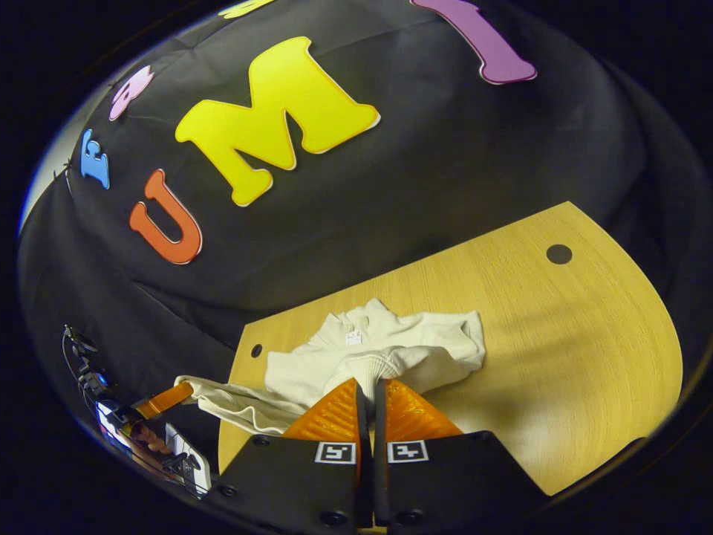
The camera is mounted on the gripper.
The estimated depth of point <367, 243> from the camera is 55.3 cm.
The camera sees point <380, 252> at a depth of 57.2 cm.
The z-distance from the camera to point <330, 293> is 68.9 cm.
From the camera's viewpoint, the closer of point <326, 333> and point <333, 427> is point <333, 427>.
